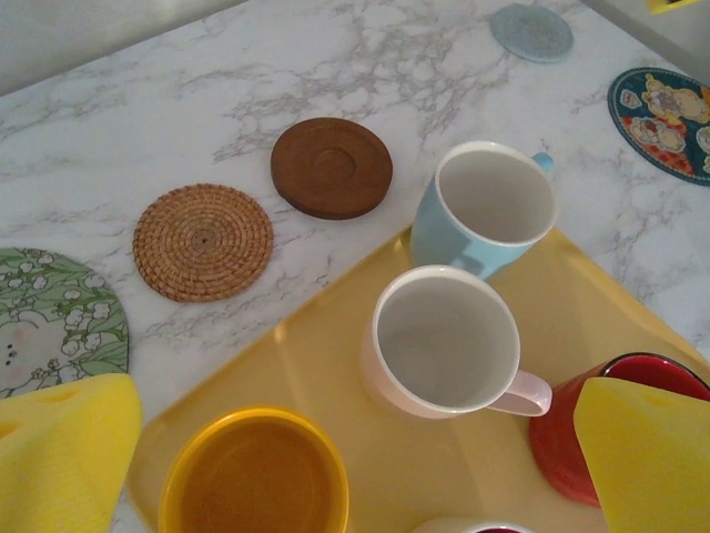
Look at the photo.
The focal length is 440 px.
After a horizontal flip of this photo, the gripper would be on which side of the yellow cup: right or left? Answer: left
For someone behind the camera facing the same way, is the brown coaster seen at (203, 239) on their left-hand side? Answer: yes
